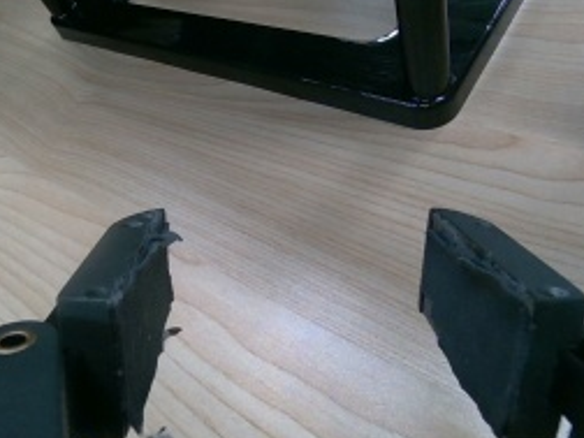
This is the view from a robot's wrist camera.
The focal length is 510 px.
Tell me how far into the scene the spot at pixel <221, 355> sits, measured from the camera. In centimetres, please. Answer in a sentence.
The spot at pixel <221, 355> lies at roughly 17.8 centimetres from the camera.
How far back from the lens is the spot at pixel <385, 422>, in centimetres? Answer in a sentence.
The depth of the spot at pixel <385, 422> is 15.3 centimetres.
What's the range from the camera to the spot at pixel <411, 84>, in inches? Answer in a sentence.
From the lens, the spot at pixel <411, 84> is about 7.6 inches away.
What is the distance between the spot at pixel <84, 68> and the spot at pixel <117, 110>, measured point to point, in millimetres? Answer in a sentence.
Going straight from the spot at pixel <84, 68> to the spot at pixel <117, 110> covers 55 millimetres.
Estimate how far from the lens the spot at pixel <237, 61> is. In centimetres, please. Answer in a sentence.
From the viewpoint of this photo, the spot at pixel <237, 61> is 24.3 centimetres away.
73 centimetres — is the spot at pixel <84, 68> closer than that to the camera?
yes
